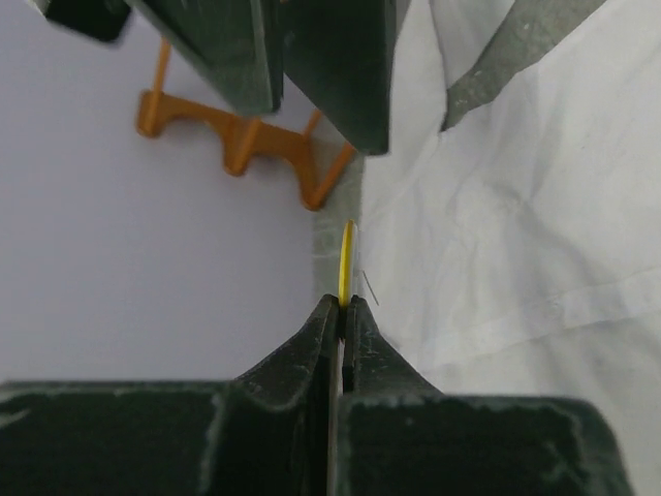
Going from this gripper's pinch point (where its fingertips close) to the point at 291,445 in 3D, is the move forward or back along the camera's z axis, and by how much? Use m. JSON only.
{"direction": "back", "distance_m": 0.101}

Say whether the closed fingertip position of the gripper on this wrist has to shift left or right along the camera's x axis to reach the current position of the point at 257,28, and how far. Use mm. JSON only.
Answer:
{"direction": "left", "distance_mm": 23}

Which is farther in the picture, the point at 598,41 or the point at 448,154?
the point at 448,154

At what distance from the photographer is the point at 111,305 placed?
2.077 feet

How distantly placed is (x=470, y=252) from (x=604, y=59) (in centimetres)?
19.8

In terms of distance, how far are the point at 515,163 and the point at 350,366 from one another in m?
0.349

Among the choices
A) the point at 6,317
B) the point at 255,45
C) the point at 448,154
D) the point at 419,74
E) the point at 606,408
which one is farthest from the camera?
the point at 6,317

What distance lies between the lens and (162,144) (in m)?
0.747

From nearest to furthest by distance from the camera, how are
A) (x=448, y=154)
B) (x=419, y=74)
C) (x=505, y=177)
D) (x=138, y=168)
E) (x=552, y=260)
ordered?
(x=552, y=260) < (x=505, y=177) < (x=448, y=154) < (x=419, y=74) < (x=138, y=168)

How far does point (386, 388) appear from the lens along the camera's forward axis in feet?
0.245

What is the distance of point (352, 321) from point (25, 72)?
2.561 feet

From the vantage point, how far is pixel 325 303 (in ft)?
0.432

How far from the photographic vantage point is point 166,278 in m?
0.678

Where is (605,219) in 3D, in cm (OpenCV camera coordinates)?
(20.2, -2.1, 31.0)

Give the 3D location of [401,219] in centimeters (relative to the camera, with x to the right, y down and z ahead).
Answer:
(9.1, -3.6, 56.4)

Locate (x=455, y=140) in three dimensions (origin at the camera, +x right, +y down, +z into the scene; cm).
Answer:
(13.8, -11.8, 48.0)

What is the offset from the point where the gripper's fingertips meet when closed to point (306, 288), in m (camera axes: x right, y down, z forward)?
(-0.046, 0.052, 0.626)

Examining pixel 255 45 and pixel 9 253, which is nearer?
pixel 255 45

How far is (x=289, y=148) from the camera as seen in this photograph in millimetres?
826

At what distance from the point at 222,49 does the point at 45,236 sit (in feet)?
2.052

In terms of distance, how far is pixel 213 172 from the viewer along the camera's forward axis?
0.771 m

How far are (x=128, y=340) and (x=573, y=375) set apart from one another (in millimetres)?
553

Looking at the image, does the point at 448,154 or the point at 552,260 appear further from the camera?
the point at 448,154

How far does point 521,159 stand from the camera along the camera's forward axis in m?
0.378

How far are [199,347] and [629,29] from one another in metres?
0.624

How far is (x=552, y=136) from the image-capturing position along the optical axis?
36.1 cm

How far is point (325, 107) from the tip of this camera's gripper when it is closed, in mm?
96
